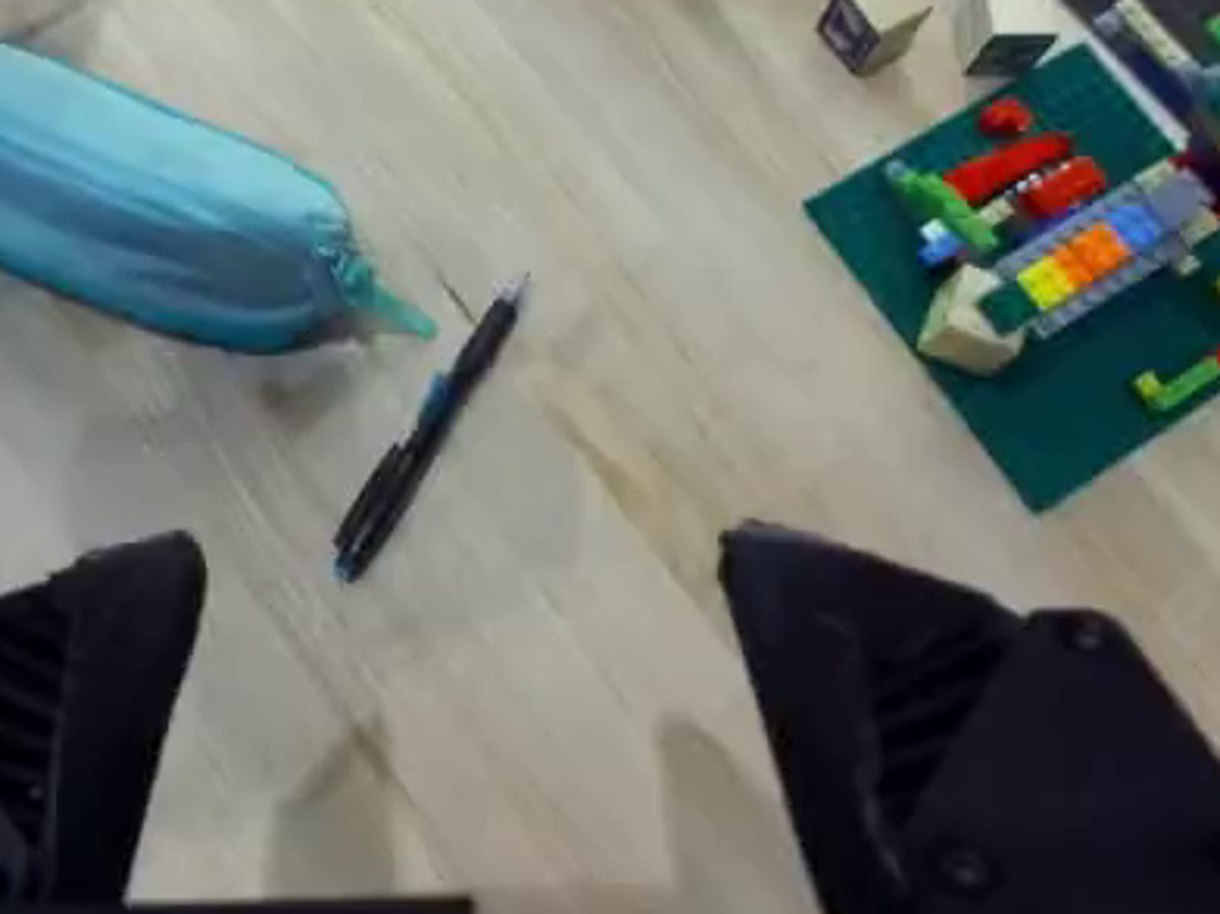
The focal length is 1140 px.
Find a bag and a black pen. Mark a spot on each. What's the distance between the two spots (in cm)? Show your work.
Bag: pixel (54, 176), depth ≈ 38.6 cm
Black pen: pixel (429, 435), depth ≈ 45.0 cm
Difference in the image plane ≈ 15.2 cm
Depth difference = 45.0 − 38.6 = 6.4 cm
Total distance = √(difference in the image plane² + depth difference²) = √(15.2² + 6.4²) = 16.5 cm
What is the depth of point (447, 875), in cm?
41.3
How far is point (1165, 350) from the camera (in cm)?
47.5
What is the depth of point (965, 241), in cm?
45.5
